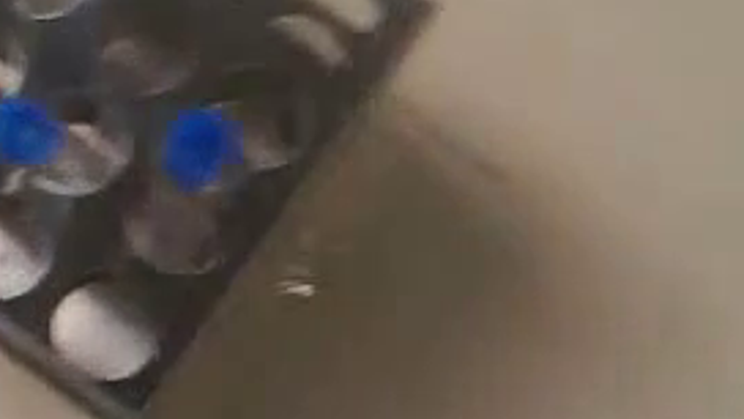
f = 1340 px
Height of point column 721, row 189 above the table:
0.0 inches
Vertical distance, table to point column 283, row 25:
3.4 inches
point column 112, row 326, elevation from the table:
3.5 inches
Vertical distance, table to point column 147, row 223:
3.4 inches
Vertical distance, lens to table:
13.7 inches
